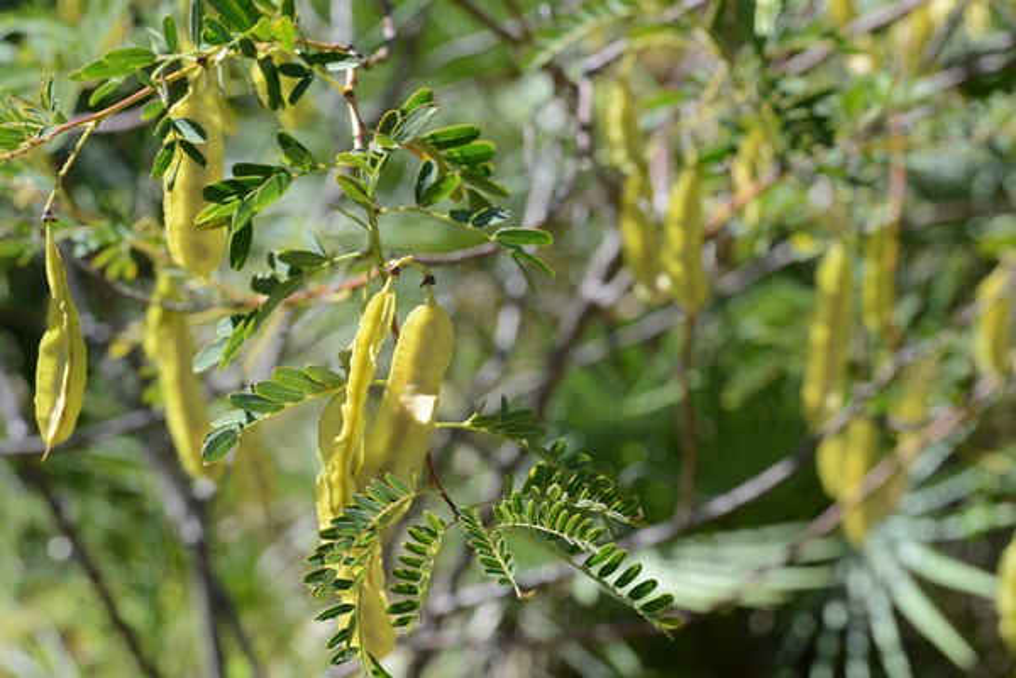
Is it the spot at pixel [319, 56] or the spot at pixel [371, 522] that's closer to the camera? the spot at pixel [371, 522]
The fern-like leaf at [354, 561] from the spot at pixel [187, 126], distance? 14.4 cm
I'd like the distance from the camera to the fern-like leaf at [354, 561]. 55.0 cm
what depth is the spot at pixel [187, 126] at 58.8 cm
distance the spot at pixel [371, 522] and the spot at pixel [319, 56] 16.7 cm
